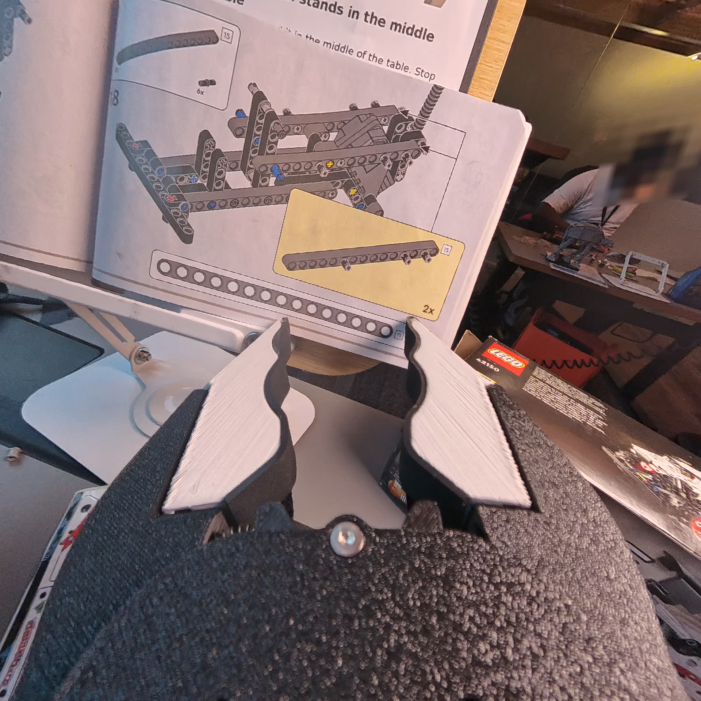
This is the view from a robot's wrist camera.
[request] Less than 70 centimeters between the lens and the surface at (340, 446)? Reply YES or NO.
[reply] YES.
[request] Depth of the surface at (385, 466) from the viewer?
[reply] Approximately 29.6 centimeters.
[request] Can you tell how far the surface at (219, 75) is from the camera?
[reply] Approximately 12.1 centimeters.
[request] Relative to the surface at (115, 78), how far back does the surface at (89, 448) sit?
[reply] Approximately 11.7 centimeters.
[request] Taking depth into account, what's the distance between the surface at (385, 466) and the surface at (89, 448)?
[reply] Approximately 25.9 centimeters.
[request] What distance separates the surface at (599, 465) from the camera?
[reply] Approximately 16.4 centimeters.
